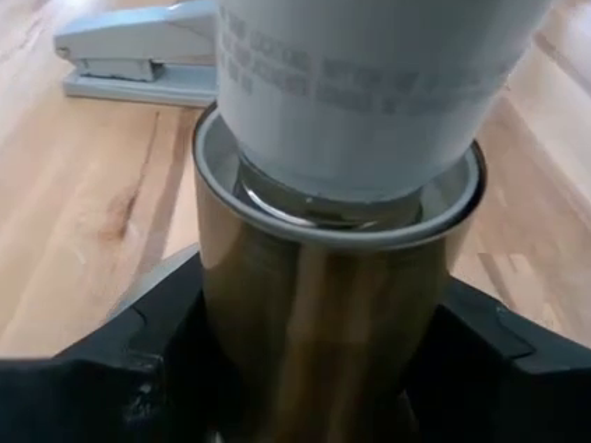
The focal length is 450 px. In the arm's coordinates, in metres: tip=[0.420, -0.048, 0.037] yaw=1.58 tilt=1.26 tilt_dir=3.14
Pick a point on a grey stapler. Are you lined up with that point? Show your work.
Grey stapler: pixel (125, 45)
Spot straight below the gripper: (300, 349)
Offset right in the picture ≈ -0.077 m
Offset up in the picture ≈ 0.138 m
Picture right, in the arm's axes = (cos(yaw), sin(yaw)) = (cos(1.58), sin(1.58)) = (-0.009, 1.000)
Picture up, in the arm's axes = (-sin(yaw), cos(yaw)) = (-1.000, -0.009)
Move = offset right × picture right + offset up × picture up = -0.077 × (-0.009, 1.000) + 0.138 × (-1.000, -0.009) = (-0.137, -0.078) m
New position = tip + move = (0.420, -0.048) + (-0.137, -0.078) = (0.283, -0.126) m
Length of the move = √((-0.137)² + (-0.078)²) = 0.158 m
Lined up (within 0.02 m)? 0.158 ≥ 0.02, so no
